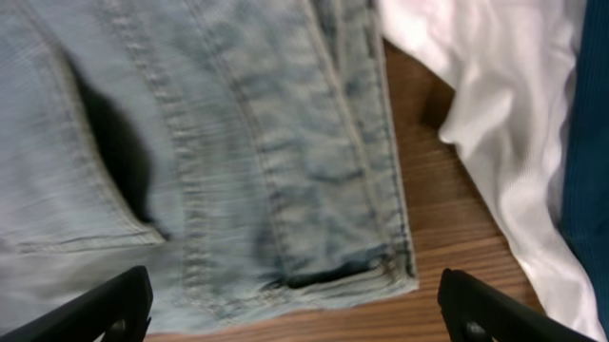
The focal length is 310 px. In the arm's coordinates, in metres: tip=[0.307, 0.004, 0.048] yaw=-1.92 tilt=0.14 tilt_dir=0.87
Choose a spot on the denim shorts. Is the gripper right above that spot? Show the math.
Denim shorts: pixel (200, 162)
Spot straight below the gripper: (315, 211)
Gap right in the picture: about -0.054 m
Gap up in the picture: about 0.017 m
Picture right, in the arm's axes = (cos(yaw), sin(yaw)) = (cos(-1.92), sin(-1.92)) = (-0.342, -0.940)
Picture up, in the arm's axes = (-sin(yaw), cos(yaw)) = (0.940, -0.342)
Move = gap right * picture right + gap up * picture up = -0.054 * (-0.342, -0.940) + 0.017 * (0.940, -0.342) = (0.034, 0.045) m
New position = tip + move = (0.307, 0.004) + (0.034, 0.045) = (0.341, 0.049) m
Length of the move = sqrt(0.034^2 + 0.045^2) = 0.056 m
Lined up (within 0.02 m)? 0.056 >= 0.02, so no
